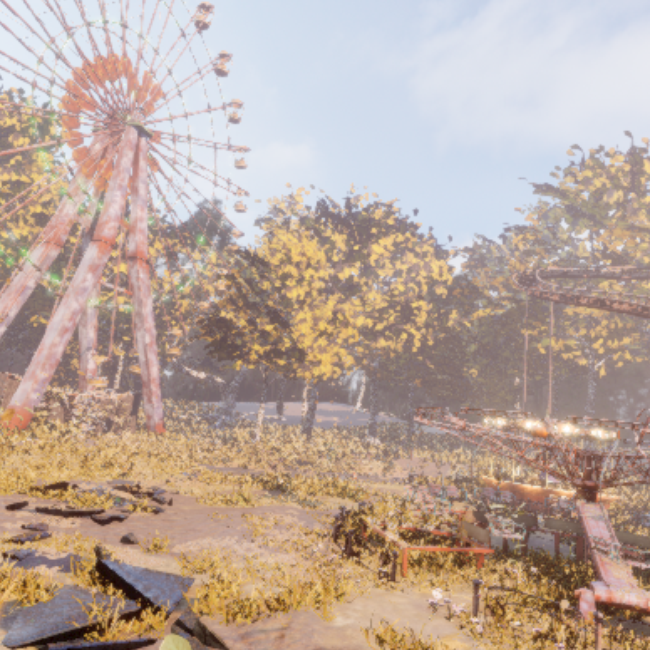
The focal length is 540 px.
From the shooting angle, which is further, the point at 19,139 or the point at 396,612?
the point at 19,139

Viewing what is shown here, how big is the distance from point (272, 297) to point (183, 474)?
28.0 meters

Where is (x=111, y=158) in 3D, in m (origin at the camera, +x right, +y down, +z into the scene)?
(-18.72, -14.60, 45.23)

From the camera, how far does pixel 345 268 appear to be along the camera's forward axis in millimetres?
62441

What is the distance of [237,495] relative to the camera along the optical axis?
21375mm

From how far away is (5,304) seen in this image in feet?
135

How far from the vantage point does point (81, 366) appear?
163 feet

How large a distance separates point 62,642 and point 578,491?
44.9 ft

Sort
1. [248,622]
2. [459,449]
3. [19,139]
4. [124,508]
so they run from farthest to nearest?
[459,449] > [19,139] > [124,508] > [248,622]

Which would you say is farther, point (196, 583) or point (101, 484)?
point (101, 484)

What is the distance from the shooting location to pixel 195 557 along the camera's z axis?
1314 centimetres

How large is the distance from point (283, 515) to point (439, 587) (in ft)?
25.3

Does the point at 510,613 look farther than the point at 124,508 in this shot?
No

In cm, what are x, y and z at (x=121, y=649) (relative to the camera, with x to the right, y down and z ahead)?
(-292, 459, 775)

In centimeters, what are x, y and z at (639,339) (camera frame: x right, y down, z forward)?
(4179, 169, 7396)

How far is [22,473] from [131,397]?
28020 millimetres

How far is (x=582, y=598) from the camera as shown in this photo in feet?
37.0

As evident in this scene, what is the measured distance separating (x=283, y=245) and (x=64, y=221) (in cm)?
1906

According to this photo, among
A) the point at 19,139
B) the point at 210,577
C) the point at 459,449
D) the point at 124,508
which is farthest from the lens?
the point at 459,449

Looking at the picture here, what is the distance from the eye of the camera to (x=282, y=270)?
4550cm

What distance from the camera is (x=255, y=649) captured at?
27.6 ft

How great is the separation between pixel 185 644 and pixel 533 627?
9779 millimetres

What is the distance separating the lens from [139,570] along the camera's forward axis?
33.3 ft
